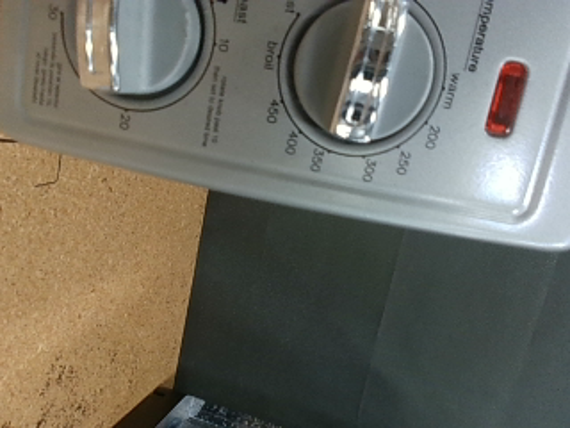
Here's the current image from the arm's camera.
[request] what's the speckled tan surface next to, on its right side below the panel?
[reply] a dark grey flat surface
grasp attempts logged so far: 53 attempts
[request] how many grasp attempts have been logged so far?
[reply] 53 attempts
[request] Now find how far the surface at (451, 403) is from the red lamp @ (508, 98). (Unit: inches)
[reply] 16.6
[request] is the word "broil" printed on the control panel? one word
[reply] yes
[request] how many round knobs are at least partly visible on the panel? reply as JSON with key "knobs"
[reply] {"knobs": 2}
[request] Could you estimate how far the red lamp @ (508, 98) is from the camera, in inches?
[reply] 5.7
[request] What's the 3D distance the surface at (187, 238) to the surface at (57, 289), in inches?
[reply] 7.3
